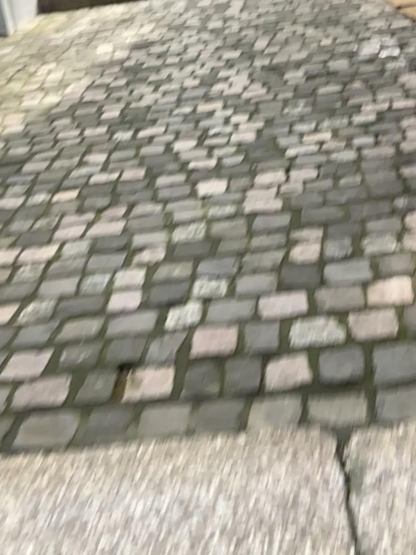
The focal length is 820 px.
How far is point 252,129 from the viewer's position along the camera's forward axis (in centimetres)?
272

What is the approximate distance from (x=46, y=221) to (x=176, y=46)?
2.16 m

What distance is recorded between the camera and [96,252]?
206 centimetres

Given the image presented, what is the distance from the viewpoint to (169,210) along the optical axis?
2.22m

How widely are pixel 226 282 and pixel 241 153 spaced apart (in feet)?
2.83

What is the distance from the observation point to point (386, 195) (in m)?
2.07

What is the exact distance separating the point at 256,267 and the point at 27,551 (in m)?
0.84

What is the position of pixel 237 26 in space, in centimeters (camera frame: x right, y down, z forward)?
(16, -134, 428)

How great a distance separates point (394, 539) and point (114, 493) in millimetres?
410

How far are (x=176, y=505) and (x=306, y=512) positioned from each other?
190 millimetres

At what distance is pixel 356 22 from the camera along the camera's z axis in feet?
12.6

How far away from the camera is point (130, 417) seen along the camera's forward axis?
55.6 inches

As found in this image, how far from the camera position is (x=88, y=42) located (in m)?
4.63

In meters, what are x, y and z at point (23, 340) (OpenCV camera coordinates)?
(-0.38, 0.13, 1.73)

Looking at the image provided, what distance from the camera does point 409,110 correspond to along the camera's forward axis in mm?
2607

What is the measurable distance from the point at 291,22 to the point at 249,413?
10.3 ft

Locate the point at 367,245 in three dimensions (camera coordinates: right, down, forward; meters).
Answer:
(0.36, -0.07, 1.83)

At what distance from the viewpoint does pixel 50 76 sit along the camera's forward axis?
13.1ft
